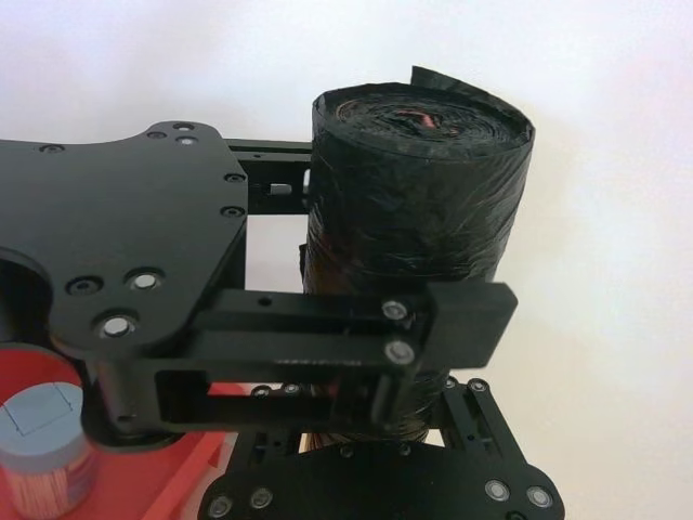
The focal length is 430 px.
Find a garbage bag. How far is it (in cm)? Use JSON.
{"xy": [417, 207], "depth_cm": 9.0}
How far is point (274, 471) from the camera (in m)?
0.105
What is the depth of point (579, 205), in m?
0.204
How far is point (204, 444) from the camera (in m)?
0.274
